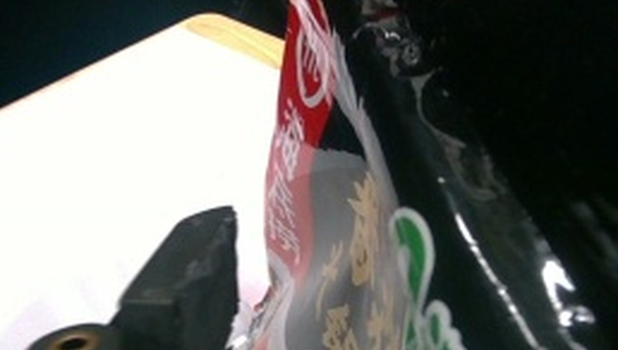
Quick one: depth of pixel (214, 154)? 37.1 centimeters
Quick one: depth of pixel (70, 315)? 18.1 centimeters
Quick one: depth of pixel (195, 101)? 42.1 centimeters
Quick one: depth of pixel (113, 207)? 33.7 centimeters
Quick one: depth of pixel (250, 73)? 44.5 centimeters
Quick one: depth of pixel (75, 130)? 40.1 centimeters
